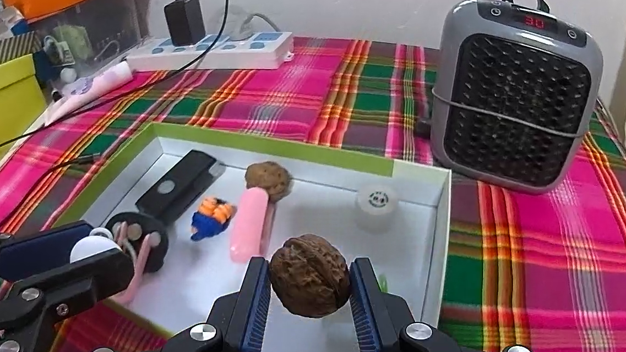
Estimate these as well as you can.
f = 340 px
### Out of the grey heater at pixel 517,72 and the dark walnut at pixel 309,274, which one is the farther away?
grey heater

### Find the true width of the dark walnut at pixel 309,274. Measure in cm. Digits only.
2.6

### The dark walnut at pixel 309,274 from the grey heater at pixel 517,72, distance? Measure in cm. Digits only.
17.3

